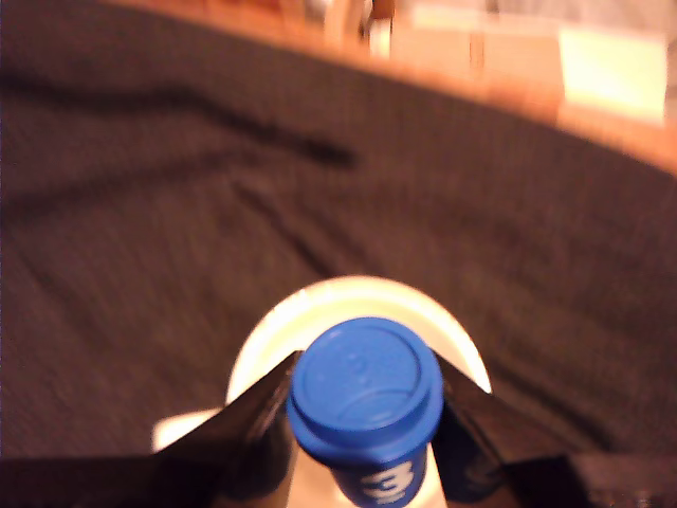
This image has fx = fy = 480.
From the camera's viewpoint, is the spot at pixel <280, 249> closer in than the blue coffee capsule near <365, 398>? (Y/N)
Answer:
N.
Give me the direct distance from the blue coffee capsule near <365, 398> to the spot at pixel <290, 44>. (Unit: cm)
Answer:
Approx. 27.2 cm.
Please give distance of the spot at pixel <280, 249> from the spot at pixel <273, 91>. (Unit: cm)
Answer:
Approx. 10.3 cm.
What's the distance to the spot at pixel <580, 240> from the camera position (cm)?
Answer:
Approx. 26.0 cm.
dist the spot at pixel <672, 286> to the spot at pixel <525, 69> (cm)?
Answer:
Approx. 36.0 cm.
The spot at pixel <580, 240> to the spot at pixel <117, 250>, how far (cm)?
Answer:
Approx. 24.3 cm.
